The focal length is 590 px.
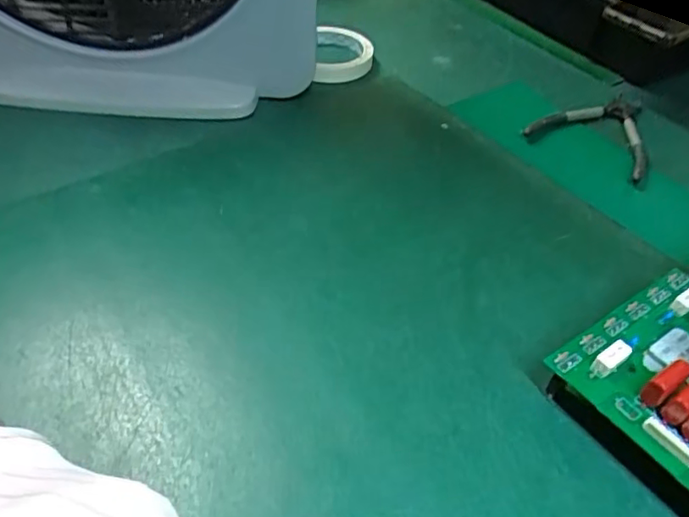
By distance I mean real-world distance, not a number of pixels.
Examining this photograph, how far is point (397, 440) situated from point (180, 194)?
25.4 cm

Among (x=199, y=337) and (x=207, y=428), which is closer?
(x=207, y=428)

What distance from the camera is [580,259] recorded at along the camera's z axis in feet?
1.425

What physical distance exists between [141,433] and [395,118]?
1.254 ft

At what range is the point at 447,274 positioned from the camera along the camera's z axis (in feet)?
1.370

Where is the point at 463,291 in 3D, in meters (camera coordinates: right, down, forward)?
(0.082, 0.023, 0.409)

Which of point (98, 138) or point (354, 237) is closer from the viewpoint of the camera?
point (354, 237)

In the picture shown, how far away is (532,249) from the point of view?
44.1 centimetres

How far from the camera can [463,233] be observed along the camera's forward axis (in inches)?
17.67

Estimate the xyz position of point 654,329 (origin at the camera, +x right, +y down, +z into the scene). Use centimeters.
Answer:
(19.0, 4.3, 36.4)

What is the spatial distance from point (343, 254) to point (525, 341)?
5.52 inches

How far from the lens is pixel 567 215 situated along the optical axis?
1.544ft

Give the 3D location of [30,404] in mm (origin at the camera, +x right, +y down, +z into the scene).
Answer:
(-175, 82, 331)

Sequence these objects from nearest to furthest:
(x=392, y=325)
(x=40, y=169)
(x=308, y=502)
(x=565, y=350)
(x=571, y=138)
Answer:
(x=308, y=502) → (x=565, y=350) → (x=392, y=325) → (x=40, y=169) → (x=571, y=138)

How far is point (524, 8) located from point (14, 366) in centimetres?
82.2

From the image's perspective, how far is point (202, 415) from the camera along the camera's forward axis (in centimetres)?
33.2

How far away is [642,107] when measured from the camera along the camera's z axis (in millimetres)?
608

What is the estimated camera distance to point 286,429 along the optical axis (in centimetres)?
32.9

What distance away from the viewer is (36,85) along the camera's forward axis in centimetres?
53.9

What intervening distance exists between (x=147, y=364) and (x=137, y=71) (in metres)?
0.308

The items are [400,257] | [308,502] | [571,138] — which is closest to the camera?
[308,502]

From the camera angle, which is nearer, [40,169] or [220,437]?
[220,437]

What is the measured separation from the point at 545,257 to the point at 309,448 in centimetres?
22.7
